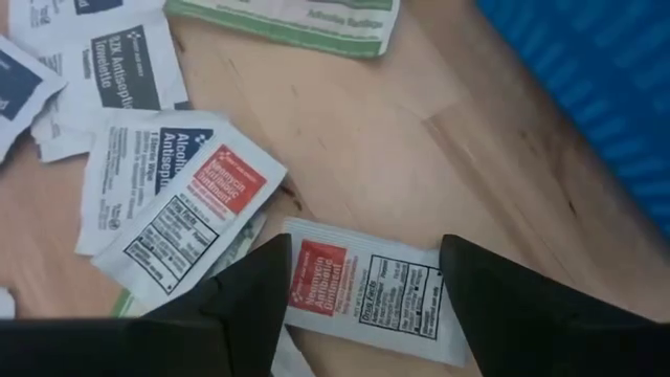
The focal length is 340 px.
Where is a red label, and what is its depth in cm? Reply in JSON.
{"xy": [317, 276], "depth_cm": 9.9}
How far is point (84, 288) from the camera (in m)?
0.10
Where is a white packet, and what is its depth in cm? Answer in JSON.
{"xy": [369, 297], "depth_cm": 9.8}
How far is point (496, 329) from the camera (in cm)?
7.6
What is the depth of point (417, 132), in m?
0.10
